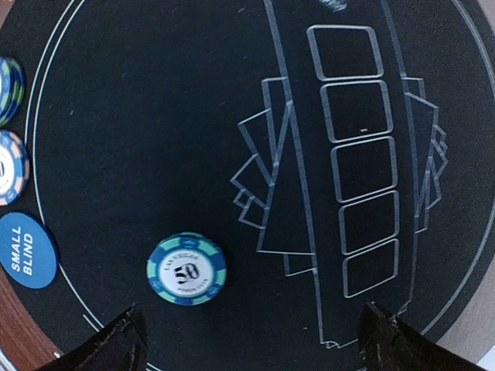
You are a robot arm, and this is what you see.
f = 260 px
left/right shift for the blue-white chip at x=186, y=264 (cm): left: 3.4
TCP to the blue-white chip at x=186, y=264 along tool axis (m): 0.035
